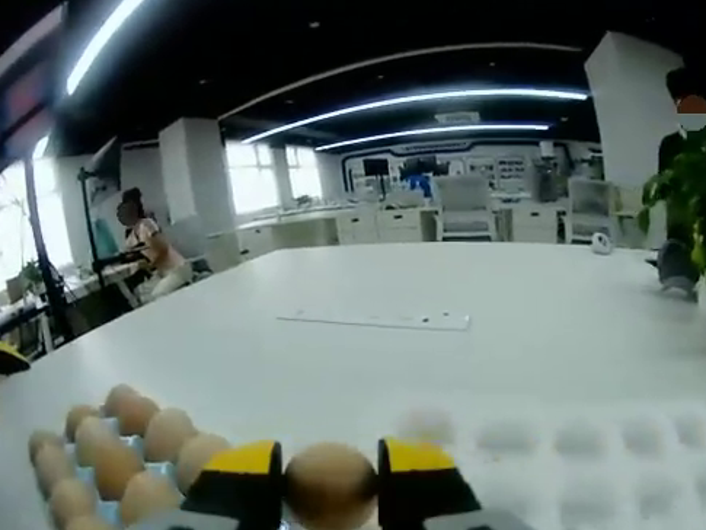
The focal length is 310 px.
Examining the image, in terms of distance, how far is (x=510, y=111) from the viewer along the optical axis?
16.599 ft

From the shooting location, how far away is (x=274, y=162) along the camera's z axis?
599.1cm

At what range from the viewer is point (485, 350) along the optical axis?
11.99 inches

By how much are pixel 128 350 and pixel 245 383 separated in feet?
0.928

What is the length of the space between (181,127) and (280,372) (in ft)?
14.701

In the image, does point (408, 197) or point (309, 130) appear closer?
point (408, 197)

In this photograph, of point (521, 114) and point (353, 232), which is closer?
point (353, 232)

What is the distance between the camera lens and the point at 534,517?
102 millimetres

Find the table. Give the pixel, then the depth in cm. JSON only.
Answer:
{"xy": [472, 361], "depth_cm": 28.8}

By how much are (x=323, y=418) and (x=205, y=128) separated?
15.617ft

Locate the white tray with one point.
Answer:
(588,507)

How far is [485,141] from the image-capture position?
575.2 centimetres

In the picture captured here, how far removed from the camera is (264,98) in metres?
3.804

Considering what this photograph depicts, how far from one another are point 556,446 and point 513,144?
688.7 centimetres

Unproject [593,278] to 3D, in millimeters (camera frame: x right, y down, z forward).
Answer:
(483, 11, 472)

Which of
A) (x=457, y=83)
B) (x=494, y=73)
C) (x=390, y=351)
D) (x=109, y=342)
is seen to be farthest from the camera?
(x=457, y=83)

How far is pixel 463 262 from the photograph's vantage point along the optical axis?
675 mm

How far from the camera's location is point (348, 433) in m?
0.211

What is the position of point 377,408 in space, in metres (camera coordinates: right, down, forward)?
(0.023, 0.121, 0.238)
